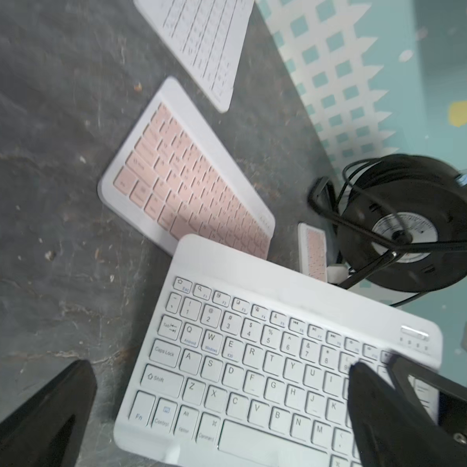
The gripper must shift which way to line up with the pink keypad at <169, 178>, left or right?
left

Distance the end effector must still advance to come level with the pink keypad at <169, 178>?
18.5 cm

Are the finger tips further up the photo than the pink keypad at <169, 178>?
no

